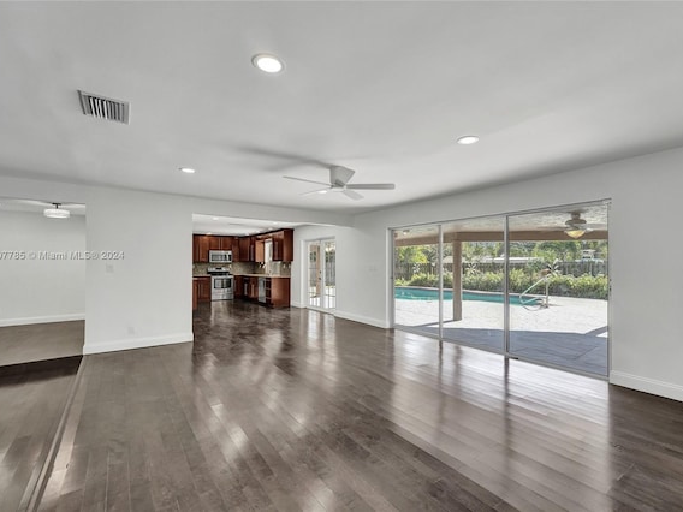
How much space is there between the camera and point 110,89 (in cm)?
220

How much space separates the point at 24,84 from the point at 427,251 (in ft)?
17.8

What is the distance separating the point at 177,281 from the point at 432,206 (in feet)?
14.9

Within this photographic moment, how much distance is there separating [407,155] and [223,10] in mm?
2277

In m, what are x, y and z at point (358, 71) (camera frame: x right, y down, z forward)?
(0.11, -1.09, 1.95)

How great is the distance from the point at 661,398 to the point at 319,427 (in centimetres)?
342

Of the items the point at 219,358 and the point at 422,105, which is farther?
the point at 219,358

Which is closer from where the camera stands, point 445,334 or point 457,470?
point 457,470

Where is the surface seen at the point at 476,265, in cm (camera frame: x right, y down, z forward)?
(218, 15, 524)

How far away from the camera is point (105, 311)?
201 inches

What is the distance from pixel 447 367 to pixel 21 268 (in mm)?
8868

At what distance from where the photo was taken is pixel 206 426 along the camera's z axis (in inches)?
109

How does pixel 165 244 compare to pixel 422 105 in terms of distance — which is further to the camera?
pixel 165 244

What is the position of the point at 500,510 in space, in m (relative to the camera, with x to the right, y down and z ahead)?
(0.87, 1.39, 1.78)

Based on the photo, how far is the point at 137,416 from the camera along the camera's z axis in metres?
3.00

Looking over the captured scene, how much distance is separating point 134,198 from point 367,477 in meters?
5.23

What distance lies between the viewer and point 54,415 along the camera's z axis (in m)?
3.32

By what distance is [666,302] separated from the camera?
322cm

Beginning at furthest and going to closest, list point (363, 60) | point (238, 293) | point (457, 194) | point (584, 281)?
1. point (238, 293)
2. point (457, 194)
3. point (584, 281)
4. point (363, 60)

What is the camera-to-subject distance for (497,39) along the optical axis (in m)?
1.63

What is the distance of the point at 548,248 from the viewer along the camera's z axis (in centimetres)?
432

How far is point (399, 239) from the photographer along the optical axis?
6729mm

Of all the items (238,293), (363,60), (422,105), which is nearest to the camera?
(363,60)
